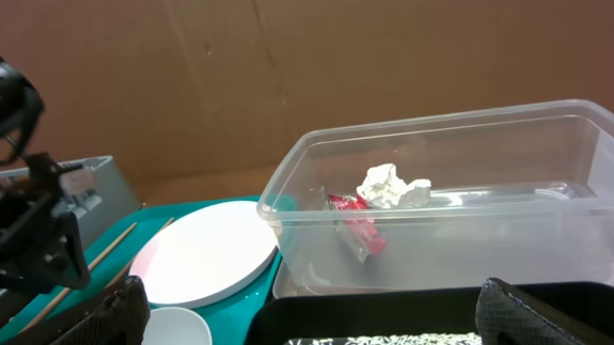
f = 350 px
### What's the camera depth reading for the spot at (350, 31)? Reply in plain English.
From where the picture was taken, the spot at (350, 31) is about 53.4 cm away.

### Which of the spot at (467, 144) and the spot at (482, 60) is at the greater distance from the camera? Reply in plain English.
Between the spot at (467, 144) and the spot at (482, 60), the greater distance from the camera belongs to the spot at (482, 60).

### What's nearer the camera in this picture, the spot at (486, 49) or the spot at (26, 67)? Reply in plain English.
Between the spot at (26, 67) and the spot at (486, 49), the nearer to the camera turns out to be the spot at (486, 49).

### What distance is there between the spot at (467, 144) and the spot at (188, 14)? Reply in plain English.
The actual distance between the spot at (467, 144) and the spot at (188, 14) is close to 46.7 cm.

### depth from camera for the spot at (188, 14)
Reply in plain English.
From the lens, the spot at (188, 14) is about 55.7 cm away.

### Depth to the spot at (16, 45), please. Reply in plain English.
In camera coordinates, the spot at (16, 45) has a depth of 63.1 cm.

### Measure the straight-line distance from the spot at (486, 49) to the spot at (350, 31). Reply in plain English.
A straight line from the spot at (486, 49) to the spot at (350, 31) would be 20.8 cm long.

